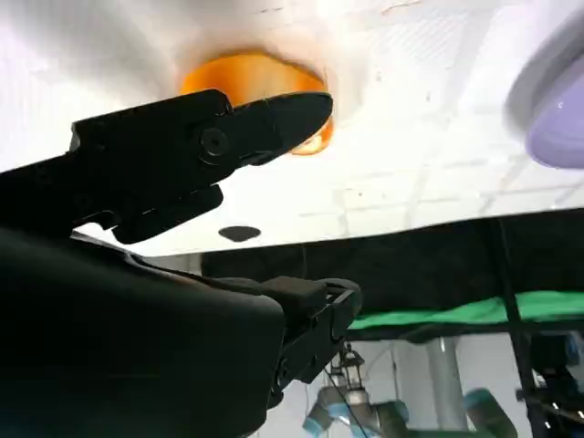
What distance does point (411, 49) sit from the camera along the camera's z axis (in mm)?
200

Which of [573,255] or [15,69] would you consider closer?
[15,69]

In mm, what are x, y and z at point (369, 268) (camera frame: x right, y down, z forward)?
(184, 112, 861)

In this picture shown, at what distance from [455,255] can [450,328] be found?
19.5 cm

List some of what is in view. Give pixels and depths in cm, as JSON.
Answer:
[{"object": "bread", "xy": [249, 75], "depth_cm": 19.7}]

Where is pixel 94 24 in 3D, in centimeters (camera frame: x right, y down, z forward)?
(-9.7, -9.8, 17.4)

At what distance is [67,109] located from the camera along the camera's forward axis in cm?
23.3

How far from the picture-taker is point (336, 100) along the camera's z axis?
24.0 centimetres

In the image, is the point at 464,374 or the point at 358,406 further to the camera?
the point at 464,374

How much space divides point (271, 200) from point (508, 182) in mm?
257

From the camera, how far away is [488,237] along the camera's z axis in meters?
0.804

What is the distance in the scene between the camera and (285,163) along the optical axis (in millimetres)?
321

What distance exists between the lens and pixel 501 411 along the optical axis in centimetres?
121.0

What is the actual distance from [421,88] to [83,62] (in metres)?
0.202

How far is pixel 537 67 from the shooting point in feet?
0.712

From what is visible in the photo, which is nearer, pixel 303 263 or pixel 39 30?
pixel 39 30

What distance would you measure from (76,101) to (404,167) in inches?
10.65

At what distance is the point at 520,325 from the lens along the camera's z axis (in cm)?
73.8
